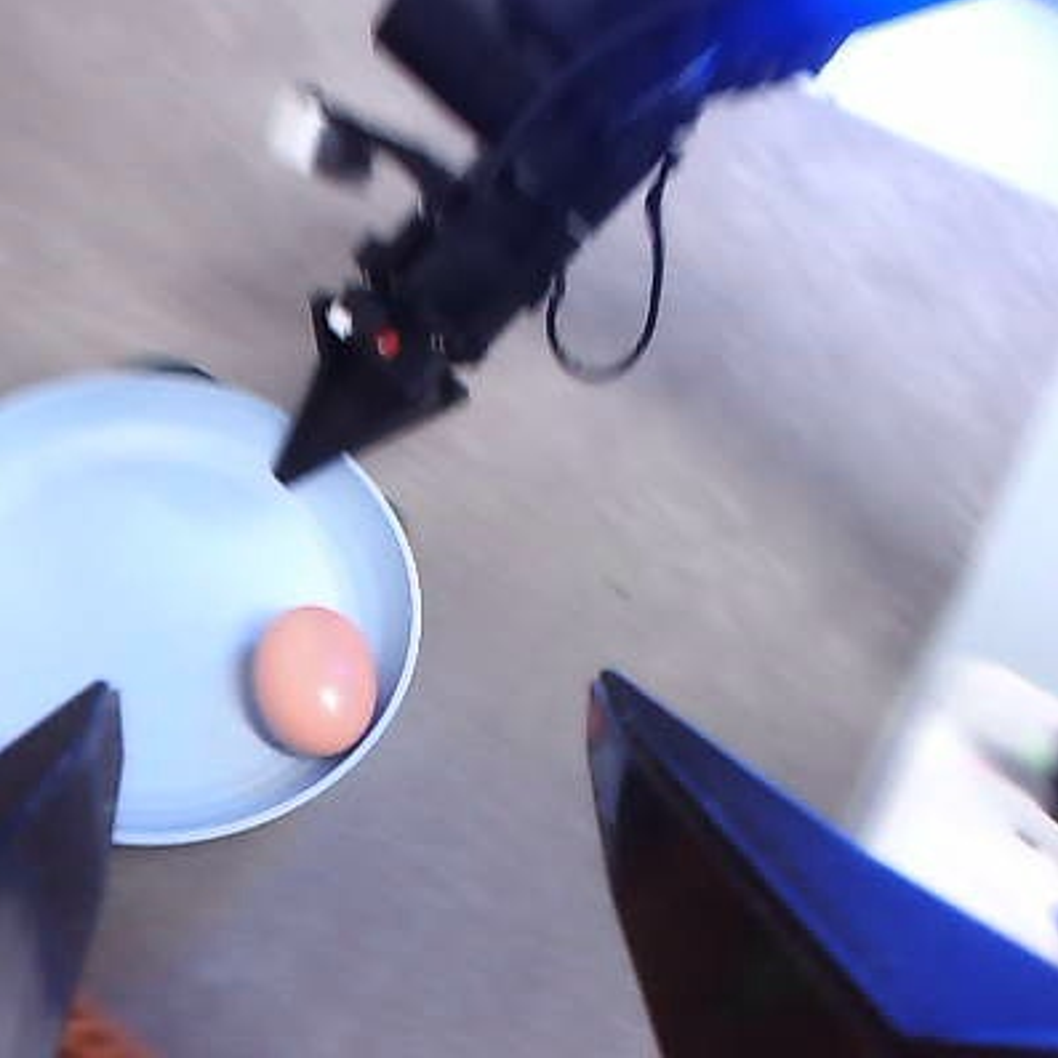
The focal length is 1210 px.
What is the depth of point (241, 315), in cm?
66.0
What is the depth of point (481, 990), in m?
0.431
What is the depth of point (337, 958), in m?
0.431
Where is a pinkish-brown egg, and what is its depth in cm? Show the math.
Position in the image: (313, 672)
Edge pixels: (315, 606), (315, 755)
Span in the image = 755 − 606 = 149 px
Real span ≈ 6.0 cm
Depth = focal length × real span ÷ span in the image = 1210 × 6.0 ÷ 149 = 48.7 cm
